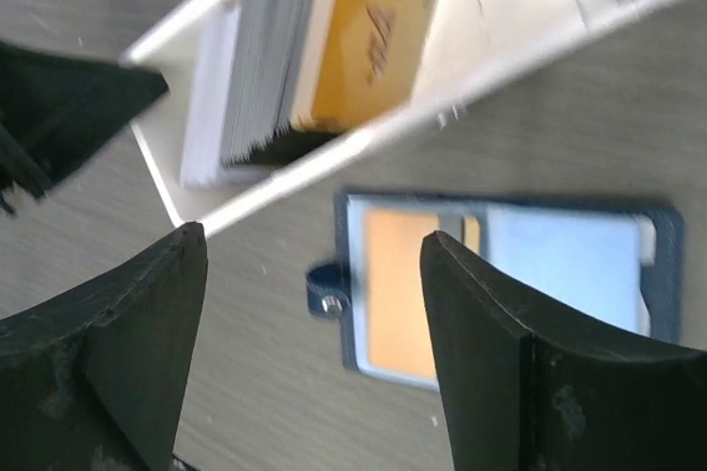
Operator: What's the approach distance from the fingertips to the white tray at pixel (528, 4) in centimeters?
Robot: For the fingertips to be even with the white tray at pixel (528, 4), the arm must advance 12.2 cm.
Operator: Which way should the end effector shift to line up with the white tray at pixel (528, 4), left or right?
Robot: The white tray at pixel (528, 4) lies to the gripper's right.
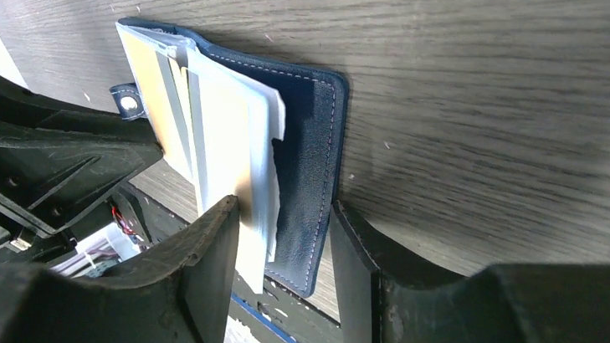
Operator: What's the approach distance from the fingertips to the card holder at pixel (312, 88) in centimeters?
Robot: For the fingertips to be even with the card holder at pixel (312, 88), the arm must advance 1.6 cm.
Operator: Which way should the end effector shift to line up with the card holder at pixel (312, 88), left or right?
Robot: The card holder at pixel (312, 88) lies to the gripper's right.
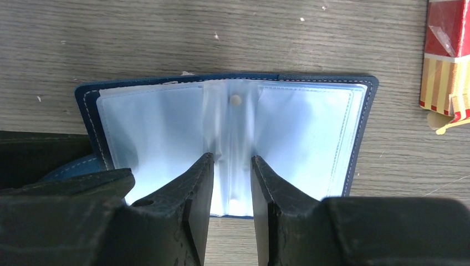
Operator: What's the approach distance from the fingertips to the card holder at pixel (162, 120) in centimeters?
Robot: For the fingertips to be even with the card holder at pixel (162, 120), the arm must advance 0.9 cm.
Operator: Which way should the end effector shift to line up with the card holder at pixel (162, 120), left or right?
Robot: The card holder at pixel (162, 120) lies to the gripper's left.
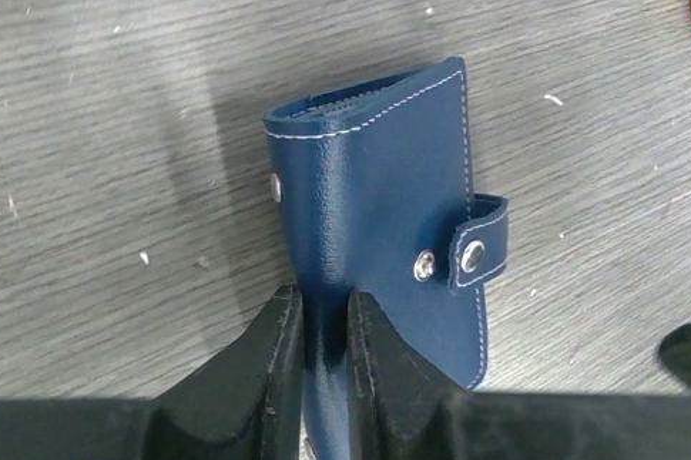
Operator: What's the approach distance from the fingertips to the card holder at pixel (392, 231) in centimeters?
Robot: For the fingertips to be even with the card holder at pixel (392, 231), the arm must advance 1.4 cm.
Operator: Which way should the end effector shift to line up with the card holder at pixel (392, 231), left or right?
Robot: The card holder at pixel (392, 231) lies to the gripper's right.
